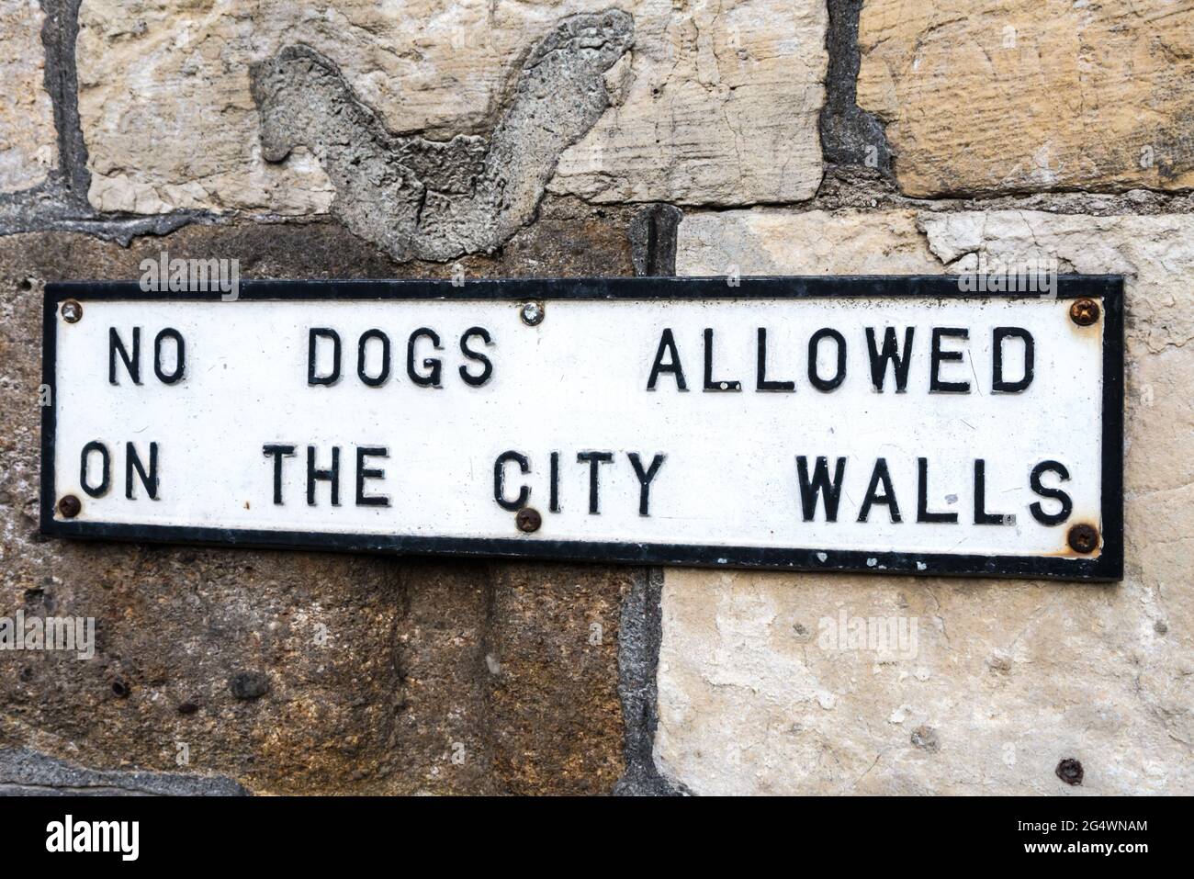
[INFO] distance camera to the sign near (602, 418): 0.75 metres.
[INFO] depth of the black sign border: 0.75 metres.
